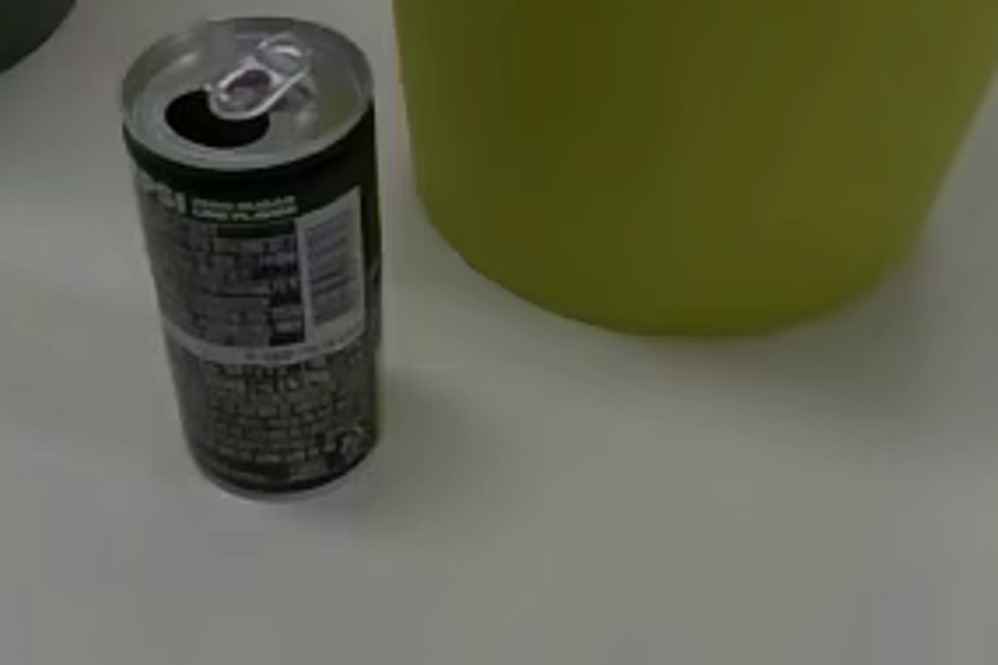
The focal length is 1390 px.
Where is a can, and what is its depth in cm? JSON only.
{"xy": [253, 176], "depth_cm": 26.7}
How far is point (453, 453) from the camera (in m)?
0.350
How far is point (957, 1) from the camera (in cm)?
29.4
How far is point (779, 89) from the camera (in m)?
0.305
